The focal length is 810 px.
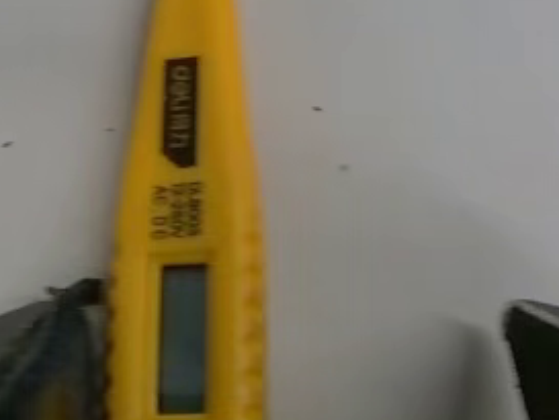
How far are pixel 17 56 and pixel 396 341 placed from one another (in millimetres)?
63

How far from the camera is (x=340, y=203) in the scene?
4.15 inches

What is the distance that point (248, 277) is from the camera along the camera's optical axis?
0.095 m

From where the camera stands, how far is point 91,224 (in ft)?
0.338

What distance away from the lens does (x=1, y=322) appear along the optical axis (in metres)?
0.089

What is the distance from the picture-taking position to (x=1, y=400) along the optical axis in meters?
0.070

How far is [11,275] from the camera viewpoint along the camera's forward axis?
10.1 cm

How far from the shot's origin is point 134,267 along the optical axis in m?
0.095

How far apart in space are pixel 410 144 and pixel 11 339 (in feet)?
0.187

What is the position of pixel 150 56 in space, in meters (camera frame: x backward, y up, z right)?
(-0.106, 0.020, -0.017)

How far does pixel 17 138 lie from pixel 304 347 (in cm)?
4.6

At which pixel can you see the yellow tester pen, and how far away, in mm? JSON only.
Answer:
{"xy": [183, 316], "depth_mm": 92}

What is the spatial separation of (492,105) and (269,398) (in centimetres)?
5.1

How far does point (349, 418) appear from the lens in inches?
3.80

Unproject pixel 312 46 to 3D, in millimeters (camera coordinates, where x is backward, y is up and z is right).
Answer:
(-112, 22, 4)
